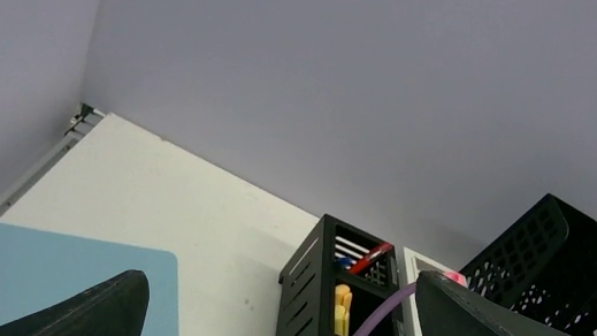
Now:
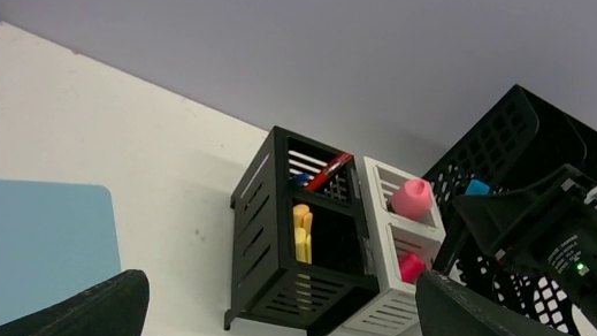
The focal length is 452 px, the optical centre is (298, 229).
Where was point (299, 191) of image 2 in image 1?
[342, 273]
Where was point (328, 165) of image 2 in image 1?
[370, 252]
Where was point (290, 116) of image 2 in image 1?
[341, 208]
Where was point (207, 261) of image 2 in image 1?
[253, 329]
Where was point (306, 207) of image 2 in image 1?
[347, 288]
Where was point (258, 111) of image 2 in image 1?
[313, 201]
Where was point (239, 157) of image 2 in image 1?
[292, 239]
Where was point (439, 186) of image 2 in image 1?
[476, 282]
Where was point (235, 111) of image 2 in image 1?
[290, 197]
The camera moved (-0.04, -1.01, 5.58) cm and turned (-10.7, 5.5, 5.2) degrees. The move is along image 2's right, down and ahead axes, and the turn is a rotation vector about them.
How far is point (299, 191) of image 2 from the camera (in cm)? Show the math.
Match in image 1: (342, 273)
Lens distortion: small
With the camera's turn undone = (342, 273) rotated by (10.7, -5.5, -5.2) degrees = (298, 186)
Disparity in y = 186 − 191 = -5 px, too small to triangulate
Estimated depth ≈ 44.5 cm
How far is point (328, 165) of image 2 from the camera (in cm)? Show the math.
Match in image 1: (370, 252)
Lens distortion: small
With the camera's turn undone = (370, 252) rotated by (10.7, -5.5, -5.2) degrees = (324, 163)
Disparity in x = 324 − 328 = -4 px, too small to triangulate
Estimated depth ≈ 51.3 cm
